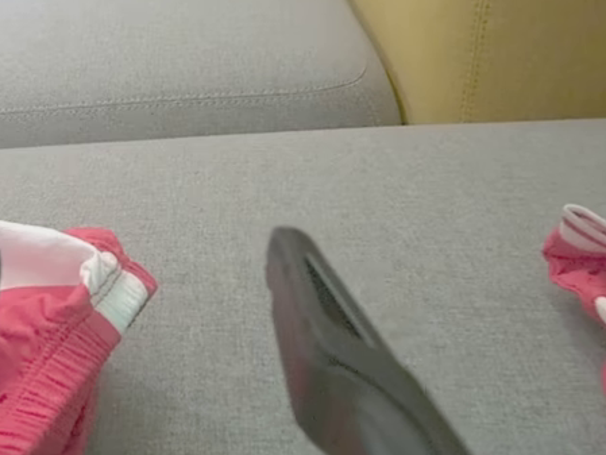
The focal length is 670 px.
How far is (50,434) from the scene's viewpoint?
0.189m

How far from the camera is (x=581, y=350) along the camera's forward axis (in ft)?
0.948

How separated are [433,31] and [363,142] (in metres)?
0.217

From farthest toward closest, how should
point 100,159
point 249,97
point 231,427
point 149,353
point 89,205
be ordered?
1. point 249,97
2. point 100,159
3. point 89,205
4. point 149,353
5. point 231,427

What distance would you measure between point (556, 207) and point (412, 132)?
0.391ft

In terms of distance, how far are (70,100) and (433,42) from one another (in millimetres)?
334

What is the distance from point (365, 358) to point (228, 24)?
663 millimetres

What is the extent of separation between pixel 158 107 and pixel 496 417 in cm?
44.6

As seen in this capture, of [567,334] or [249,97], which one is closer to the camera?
[567,334]

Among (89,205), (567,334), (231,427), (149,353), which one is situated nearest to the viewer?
(231,427)

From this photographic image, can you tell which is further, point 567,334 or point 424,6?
point 424,6

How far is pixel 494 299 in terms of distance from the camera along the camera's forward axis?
12.20 inches

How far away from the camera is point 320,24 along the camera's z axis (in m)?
0.735

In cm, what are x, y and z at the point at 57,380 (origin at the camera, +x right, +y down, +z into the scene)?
(-7.3, 4.7, 19.3)

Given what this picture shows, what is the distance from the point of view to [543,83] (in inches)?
23.01

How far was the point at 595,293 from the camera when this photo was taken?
0.924ft

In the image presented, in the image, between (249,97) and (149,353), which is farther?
(249,97)

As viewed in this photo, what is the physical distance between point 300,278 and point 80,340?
0.128 meters

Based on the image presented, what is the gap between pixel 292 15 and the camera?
0.751 meters

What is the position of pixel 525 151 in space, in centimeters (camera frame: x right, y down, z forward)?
(12.8, -4.6, 43.9)

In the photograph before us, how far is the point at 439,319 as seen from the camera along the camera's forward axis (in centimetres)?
29.7

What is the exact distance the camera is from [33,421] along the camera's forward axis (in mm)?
182

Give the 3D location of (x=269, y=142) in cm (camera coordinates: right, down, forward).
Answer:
(-2.3, -5.7, 45.1)
